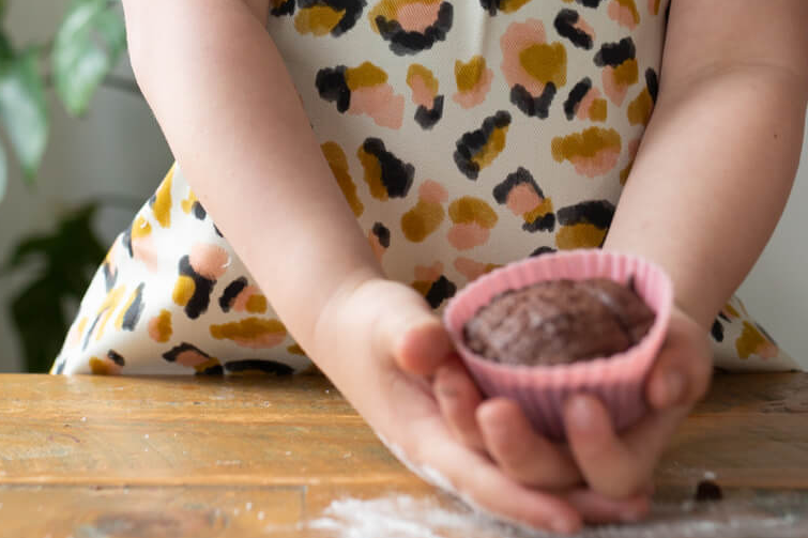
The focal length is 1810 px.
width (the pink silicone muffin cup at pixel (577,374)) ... 2.6 inches
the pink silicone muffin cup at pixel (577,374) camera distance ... 22.2 inches
